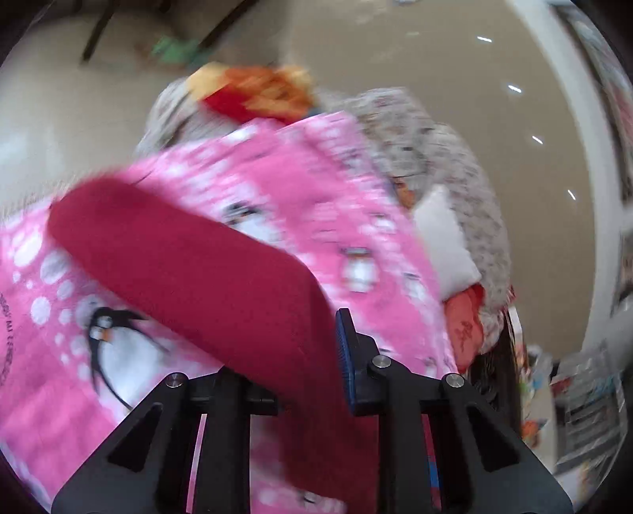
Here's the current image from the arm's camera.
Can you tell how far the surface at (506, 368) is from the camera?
About 971 millimeters.

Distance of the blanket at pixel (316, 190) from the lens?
About 245 millimeters.

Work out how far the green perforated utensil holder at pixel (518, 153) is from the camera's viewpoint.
No green perforated utensil holder visible.

